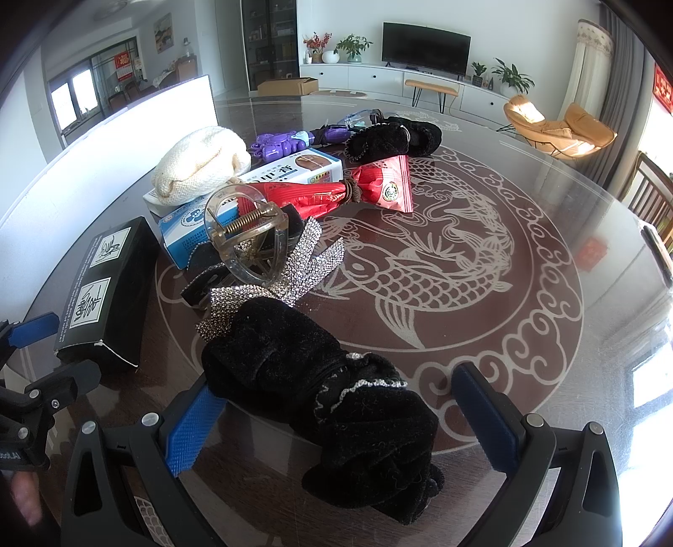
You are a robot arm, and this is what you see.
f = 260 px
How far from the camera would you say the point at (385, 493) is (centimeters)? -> roughly 6.0 cm
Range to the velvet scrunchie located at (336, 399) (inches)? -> roughly 3.0 in
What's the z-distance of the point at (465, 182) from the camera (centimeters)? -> roughly 21.9 cm
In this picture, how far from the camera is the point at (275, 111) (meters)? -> roughly 0.367 m
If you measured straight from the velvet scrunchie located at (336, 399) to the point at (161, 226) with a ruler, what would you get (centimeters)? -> roughly 16.1 cm
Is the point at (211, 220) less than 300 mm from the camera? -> yes
